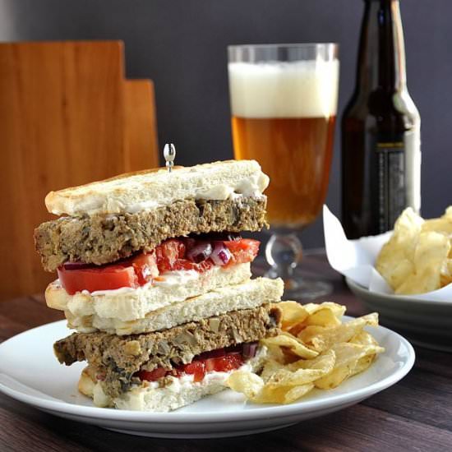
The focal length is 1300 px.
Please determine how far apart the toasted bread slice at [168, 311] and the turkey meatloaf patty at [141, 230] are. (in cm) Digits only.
4.8
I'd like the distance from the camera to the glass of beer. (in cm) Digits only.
93.6
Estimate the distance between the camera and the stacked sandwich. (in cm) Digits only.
65.7
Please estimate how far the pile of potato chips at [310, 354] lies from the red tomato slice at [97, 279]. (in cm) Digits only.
12.4
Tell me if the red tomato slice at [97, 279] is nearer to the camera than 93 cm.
yes
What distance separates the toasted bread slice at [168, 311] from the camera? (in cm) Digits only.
66.0
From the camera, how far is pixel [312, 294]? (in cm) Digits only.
89.9
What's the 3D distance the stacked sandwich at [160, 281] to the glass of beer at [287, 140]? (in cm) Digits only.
30.3
